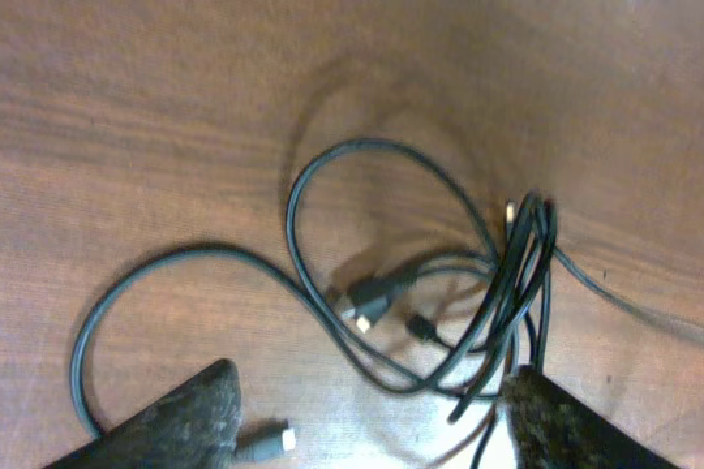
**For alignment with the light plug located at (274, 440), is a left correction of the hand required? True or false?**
true

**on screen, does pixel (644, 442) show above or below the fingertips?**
below

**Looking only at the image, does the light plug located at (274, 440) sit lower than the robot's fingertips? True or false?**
true

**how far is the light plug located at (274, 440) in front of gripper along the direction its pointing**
about 10.6 cm

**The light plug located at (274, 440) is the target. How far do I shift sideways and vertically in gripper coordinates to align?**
left 6.6 cm, down 15.5 cm

